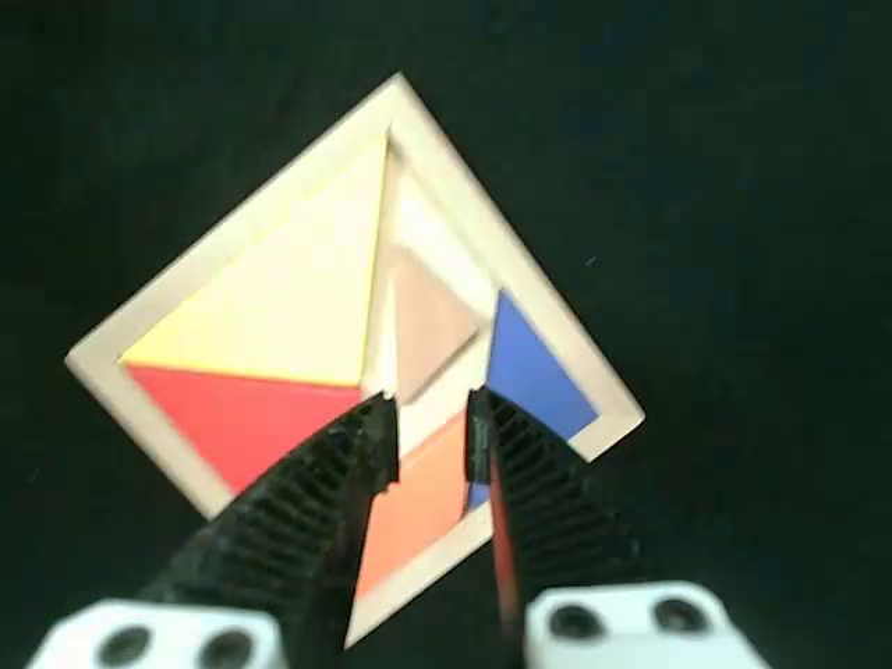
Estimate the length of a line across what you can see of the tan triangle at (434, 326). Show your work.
Physical size ~ 2.6 cm
Edges: (394, 327), (479, 325)
Size in pixels = sqrt((479 - 394)**2 + (327 - 325)**2) = 85 px
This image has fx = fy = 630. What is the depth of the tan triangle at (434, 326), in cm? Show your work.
Distance from the camera = focal length * physical size / size in pixels = 630 * 2.6 / 85 = 19.3 cm
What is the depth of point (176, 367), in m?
0.187
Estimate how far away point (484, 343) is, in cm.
19.3
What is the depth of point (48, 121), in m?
0.172
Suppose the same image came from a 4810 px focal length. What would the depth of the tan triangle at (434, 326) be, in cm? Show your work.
Distance from the camera = focal length * physical size / size in pixels = 4810 * 2.6 / 85 = 147.1 cm
